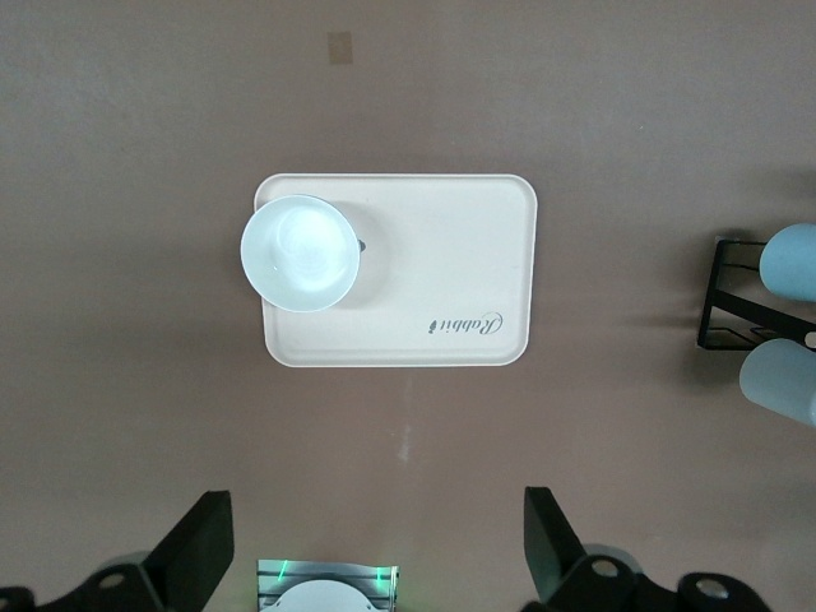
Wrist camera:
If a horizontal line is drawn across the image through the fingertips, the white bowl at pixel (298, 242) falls above it.
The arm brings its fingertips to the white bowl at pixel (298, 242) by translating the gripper 11.3 cm to the left, 10.4 cm up and 38.1 cm forward.
